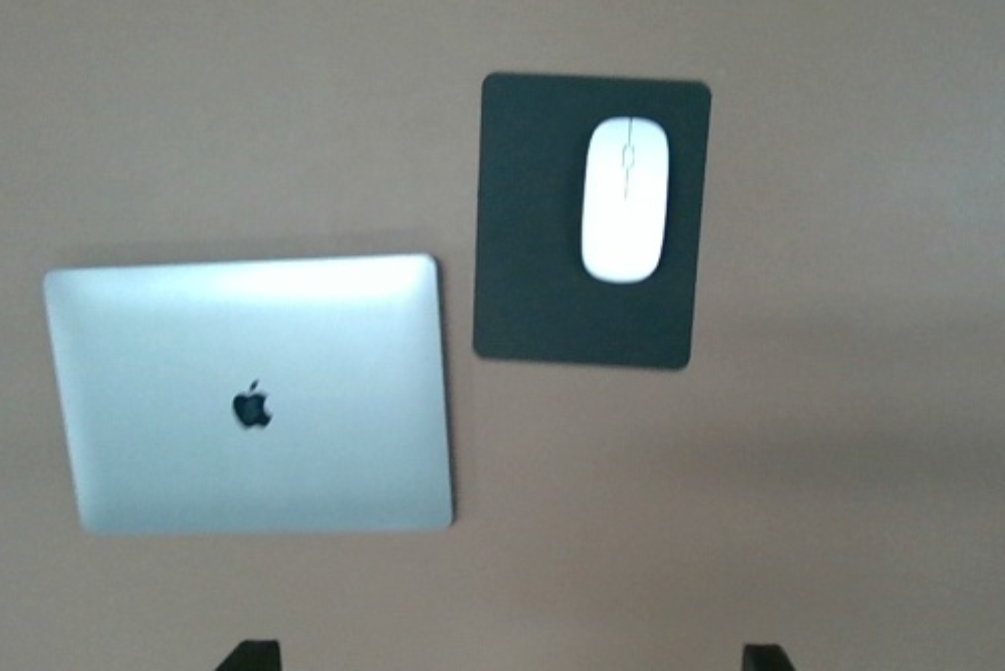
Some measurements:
What's the white mouse at [625, 198]'s width? Report lengths in m. Digits only. 0.059
Need the white mouse at [625, 198]'s length. Report lengths in m. Digits only. 0.117
How far from the camera would you say the shut silver laptop at [254, 391] is? Report lengths in m. Digits only. 0.598
